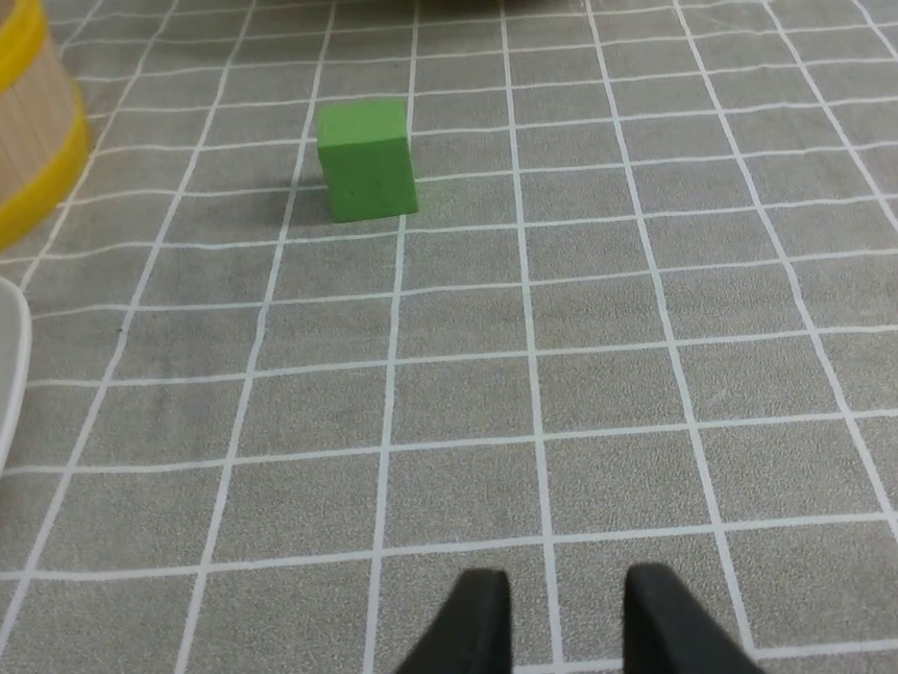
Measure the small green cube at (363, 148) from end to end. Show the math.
Real size ≈ 4.4 cm
Opposite edges: (358, 101), (372, 218)
Size in the image = sqrt((372 - 358)^2 + (218 - 101)^2) = 118 px
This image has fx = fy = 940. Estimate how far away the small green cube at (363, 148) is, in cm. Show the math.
Depth = focal length * real size / size in the image = 940 * 4.4 / 118 = 35.1 cm
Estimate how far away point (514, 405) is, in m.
0.30
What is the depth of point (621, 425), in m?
0.29
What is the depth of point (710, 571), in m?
0.25
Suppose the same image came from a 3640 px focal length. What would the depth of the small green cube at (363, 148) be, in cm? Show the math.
Depth = focal length * real size / size in the image = 3640 * 4.4 / 118 = 135.7 cm
